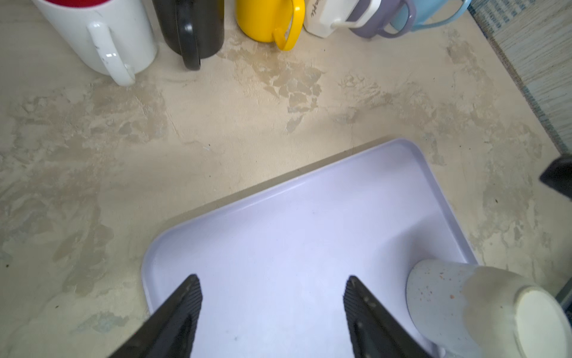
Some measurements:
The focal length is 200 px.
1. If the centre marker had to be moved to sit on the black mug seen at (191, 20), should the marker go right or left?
Left.
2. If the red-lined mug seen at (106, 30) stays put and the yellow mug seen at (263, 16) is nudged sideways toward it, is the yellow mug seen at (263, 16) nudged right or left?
Left.
